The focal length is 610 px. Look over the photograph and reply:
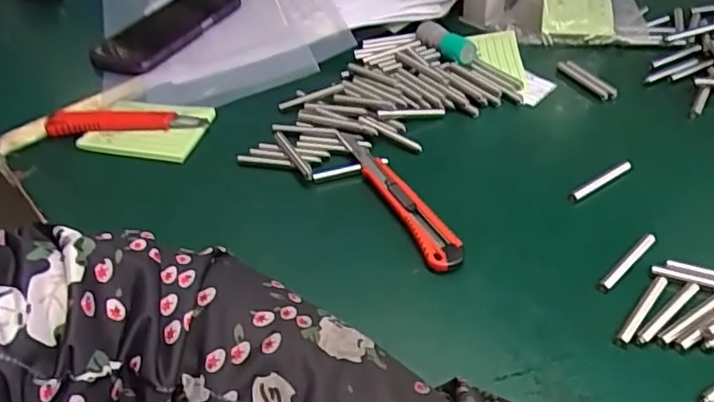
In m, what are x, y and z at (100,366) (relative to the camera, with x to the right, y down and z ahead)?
(-0.093, 0.060, 0.221)

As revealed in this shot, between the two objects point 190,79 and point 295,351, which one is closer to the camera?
point 295,351

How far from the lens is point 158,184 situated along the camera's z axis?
50.3cm

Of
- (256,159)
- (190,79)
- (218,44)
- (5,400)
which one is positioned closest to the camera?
(5,400)

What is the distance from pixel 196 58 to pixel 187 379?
0.448 m

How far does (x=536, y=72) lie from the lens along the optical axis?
559mm

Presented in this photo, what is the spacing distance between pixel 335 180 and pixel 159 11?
374mm

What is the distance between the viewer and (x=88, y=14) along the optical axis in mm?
775

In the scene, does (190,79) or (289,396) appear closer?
(289,396)

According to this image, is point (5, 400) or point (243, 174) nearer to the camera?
point (5, 400)

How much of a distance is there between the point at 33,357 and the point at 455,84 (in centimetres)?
40.5

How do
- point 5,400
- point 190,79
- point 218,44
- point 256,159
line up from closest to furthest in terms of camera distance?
point 5,400 < point 256,159 < point 190,79 < point 218,44

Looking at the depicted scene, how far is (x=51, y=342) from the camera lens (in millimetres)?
217

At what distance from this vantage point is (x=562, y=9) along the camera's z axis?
0.593 meters

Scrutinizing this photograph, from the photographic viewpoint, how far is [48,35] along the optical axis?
32.03 inches

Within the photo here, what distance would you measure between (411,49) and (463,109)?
9.5 centimetres

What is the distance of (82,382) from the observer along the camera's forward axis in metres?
0.215

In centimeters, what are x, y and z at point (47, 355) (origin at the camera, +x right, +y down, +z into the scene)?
(-11.0, 5.5, 21.8)

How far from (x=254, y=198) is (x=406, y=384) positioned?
28.1cm

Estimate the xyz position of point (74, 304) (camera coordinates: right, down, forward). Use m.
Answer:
(-0.102, 0.037, 0.220)

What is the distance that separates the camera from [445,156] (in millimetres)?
491

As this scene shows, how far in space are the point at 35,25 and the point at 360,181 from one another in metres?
0.600

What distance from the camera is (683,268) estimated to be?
1.239 feet
